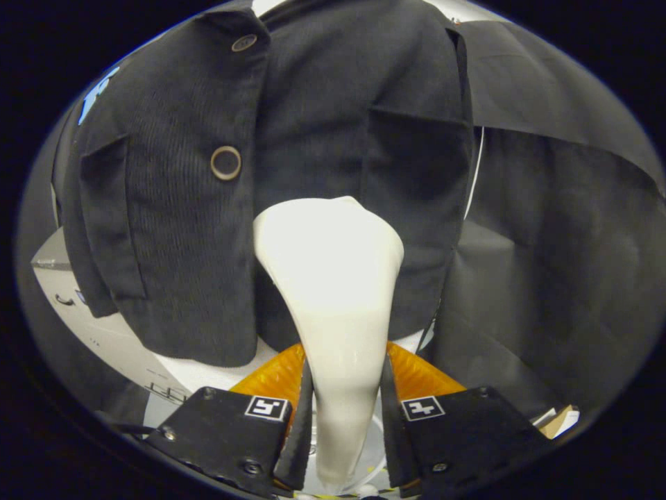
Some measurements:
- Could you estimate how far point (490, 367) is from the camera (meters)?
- 0.555 m
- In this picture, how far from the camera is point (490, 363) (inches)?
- 22.0 in
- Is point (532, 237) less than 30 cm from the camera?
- nope
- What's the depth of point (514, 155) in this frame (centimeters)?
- 43.4 cm
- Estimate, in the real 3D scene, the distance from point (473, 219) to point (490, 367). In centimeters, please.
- 64.2 cm
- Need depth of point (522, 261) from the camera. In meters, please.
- 0.490 m
